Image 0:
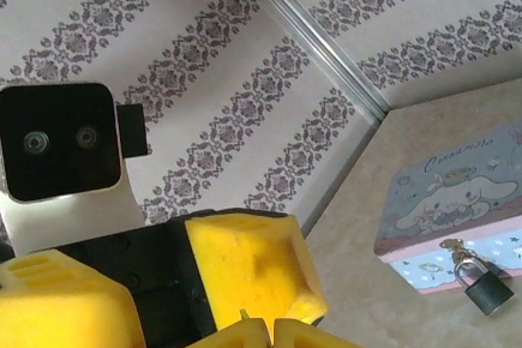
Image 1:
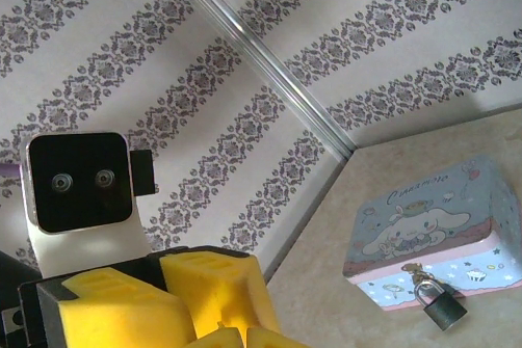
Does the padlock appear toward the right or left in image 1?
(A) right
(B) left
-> A
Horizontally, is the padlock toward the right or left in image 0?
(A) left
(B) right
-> B
